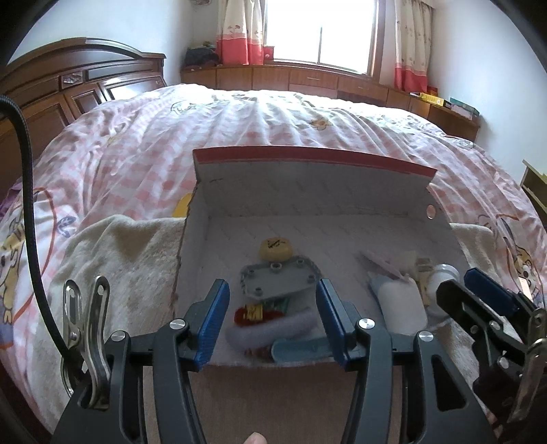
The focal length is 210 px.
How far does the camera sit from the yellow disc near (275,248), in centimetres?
I'd say 19.3 centimetres.
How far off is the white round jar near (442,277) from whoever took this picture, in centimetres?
Roughly 15.9 centimetres.
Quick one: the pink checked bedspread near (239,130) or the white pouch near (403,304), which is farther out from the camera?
The pink checked bedspread, I'd say.
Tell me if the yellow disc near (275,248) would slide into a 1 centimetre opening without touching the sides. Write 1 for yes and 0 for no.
0
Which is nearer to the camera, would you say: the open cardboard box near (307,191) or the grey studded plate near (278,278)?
That's the grey studded plate.
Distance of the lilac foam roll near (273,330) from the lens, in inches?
The camera is 5.6 inches from the lilac foam roll near (273,330).
